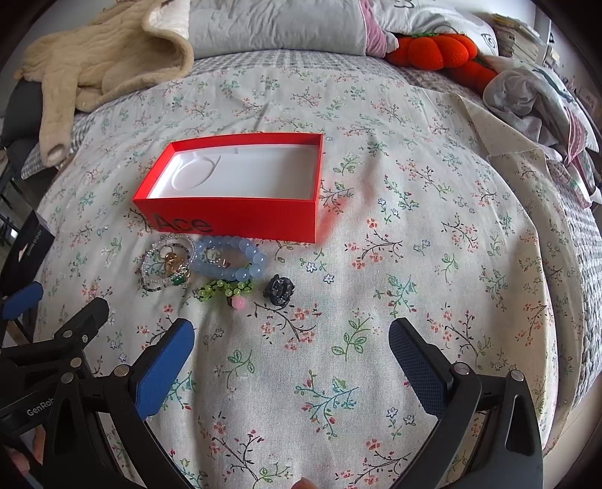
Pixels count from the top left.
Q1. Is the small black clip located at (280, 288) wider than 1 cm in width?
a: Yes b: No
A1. a

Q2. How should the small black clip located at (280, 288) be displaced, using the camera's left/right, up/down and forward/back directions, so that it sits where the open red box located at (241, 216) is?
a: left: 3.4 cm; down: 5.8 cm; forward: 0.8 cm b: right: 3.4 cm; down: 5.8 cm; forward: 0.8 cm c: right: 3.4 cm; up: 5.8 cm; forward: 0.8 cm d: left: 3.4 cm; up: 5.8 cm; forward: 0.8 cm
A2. d

